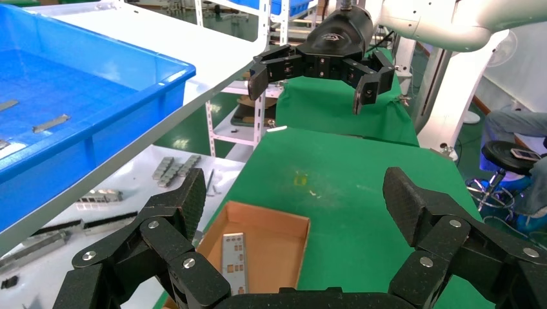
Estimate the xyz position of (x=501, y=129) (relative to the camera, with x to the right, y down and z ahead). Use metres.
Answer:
(1.471, -0.188, 1.798)

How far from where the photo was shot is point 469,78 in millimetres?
1600

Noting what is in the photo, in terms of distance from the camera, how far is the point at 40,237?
66.2 cm

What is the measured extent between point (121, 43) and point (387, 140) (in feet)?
4.088

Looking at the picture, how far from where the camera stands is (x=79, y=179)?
0.283 m

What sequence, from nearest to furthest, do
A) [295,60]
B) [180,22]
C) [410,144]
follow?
1. [295,60]
2. [180,22]
3. [410,144]

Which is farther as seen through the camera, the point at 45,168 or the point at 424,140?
the point at 424,140

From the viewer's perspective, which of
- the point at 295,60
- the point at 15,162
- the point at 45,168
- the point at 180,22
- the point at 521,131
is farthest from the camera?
the point at 521,131

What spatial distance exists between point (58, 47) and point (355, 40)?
475 mm

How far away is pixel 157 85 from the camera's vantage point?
361mm

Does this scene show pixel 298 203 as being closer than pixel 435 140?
Yes

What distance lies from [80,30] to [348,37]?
0.408 metres

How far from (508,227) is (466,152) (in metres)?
0.955

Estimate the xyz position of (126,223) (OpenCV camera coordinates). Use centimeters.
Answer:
(-38.0, 16.7, 71.6)

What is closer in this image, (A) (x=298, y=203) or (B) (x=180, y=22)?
(A) (x=298, y=203)

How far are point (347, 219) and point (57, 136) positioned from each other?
552 millimetres

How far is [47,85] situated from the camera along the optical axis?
413 mm

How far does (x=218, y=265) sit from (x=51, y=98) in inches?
14.78

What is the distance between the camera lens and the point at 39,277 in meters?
0.600

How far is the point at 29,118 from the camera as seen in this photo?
1.132 ft

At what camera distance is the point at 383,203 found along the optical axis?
682 millimetres

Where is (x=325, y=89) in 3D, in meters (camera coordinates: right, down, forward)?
(0.255, -0.344, 1.398)

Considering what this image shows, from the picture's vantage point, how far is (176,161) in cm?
98.5
